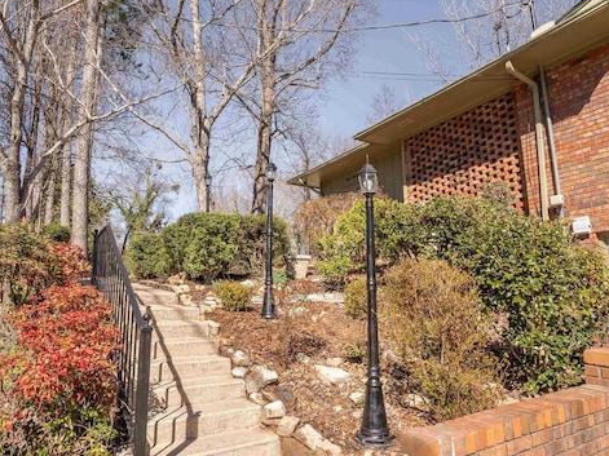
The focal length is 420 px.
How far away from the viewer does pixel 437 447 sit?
2094 millimetres

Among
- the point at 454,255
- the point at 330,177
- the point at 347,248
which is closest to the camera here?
the point at 454,255

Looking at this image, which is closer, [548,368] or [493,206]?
[548,368]

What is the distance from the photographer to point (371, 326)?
11.0 feet

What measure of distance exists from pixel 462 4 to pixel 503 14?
1.35m

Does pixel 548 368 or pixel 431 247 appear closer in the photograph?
pixel 548 368

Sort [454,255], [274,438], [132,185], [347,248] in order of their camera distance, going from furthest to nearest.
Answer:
[132,185] > [347,248] > [454,255] > [274,438]

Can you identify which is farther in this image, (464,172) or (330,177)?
(330,177)

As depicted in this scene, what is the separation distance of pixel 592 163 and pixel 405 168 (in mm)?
3872

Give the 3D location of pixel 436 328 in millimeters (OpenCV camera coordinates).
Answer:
(1083, 824, 3472)

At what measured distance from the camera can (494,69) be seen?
6.66 meters

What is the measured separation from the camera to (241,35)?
11535mm

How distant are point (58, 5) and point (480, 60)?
12.5m

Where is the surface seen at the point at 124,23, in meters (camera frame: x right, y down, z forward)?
(-4.92, -5.60, 11.53)

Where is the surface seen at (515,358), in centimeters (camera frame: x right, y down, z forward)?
(206, 127, 413)

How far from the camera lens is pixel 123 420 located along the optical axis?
3.46m

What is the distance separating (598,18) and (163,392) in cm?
682

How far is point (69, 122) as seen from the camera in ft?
36.5

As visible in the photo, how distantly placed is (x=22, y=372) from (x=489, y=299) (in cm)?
378

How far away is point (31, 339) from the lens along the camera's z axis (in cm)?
300

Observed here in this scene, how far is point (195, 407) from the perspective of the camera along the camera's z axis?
12.2ft

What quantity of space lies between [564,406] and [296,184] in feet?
38.1

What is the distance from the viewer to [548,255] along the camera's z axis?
3.84 meters
